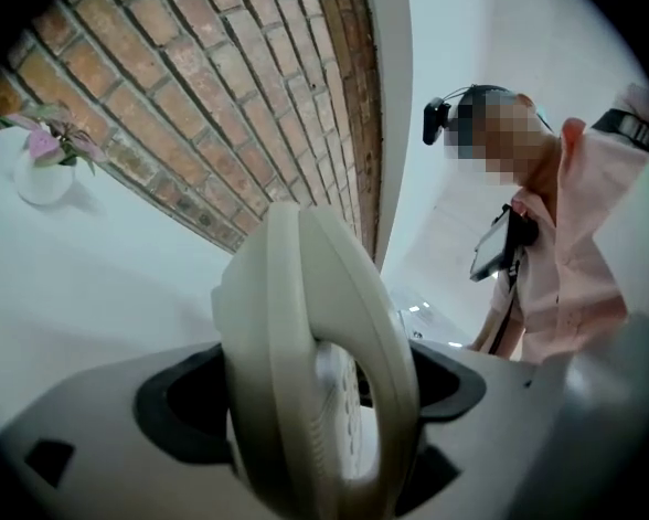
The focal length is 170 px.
Judging from the image, how far is the point at (219, 193) from the point at (325, 129) in cm?
32.6 cm
Judging from the image, how far is the point at (204, 255) from the point at (376, 159) in cm?
73.7 cm
Judging from the image, how far is the point at (171, 176) from the point at (405, 214) in cm?
117.9 cm
Relative to the camera, is the point at (325, 129) farther off than the point at (405, 214)?
no
What's the camera's distance to the point at (171, 176) in cm?
21.4 cm
Which one is less deep in the scene, the point at (376, 159) or the point at (204, 255)?
the point at (204, 255)
